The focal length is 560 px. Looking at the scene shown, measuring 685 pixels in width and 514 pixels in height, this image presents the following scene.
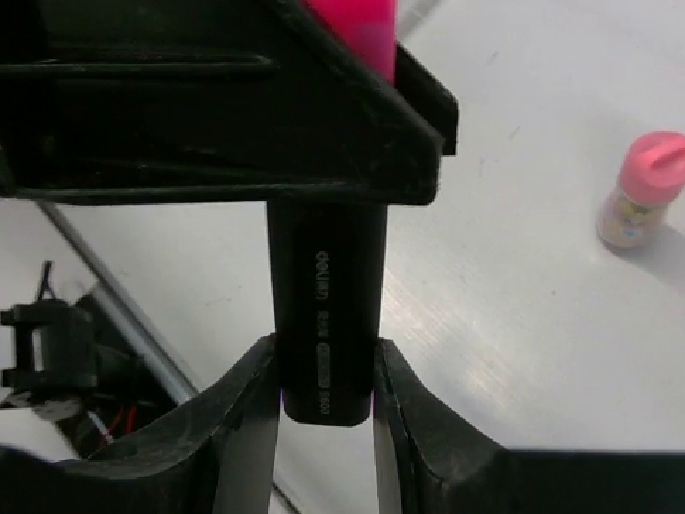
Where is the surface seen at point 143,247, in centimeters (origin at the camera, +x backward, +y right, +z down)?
(-60.0, -21.5, -0.9)

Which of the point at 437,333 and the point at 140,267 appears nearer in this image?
the point at 437,333

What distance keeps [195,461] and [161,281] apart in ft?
1.759

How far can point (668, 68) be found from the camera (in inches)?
20.12

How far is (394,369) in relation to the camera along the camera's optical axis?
117 millimetres

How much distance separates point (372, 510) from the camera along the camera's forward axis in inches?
17.70

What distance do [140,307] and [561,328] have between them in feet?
1.346

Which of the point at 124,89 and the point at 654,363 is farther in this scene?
the point at 654,363

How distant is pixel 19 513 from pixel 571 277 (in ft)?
1.596

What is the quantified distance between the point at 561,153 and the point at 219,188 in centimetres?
47.2

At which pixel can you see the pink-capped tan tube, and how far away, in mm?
(647, 191), 367 mm

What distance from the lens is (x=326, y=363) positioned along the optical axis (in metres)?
0.134

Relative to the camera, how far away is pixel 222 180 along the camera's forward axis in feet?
0.340

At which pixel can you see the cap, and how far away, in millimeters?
[352, 19], 101 millimeters

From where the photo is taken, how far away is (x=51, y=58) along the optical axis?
100 millimetres

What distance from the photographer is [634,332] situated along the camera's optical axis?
44.3 centimetres

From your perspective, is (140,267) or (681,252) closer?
(681,252)

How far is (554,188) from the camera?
0.501m

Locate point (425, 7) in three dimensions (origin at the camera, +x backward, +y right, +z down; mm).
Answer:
(-599, 89, -265)
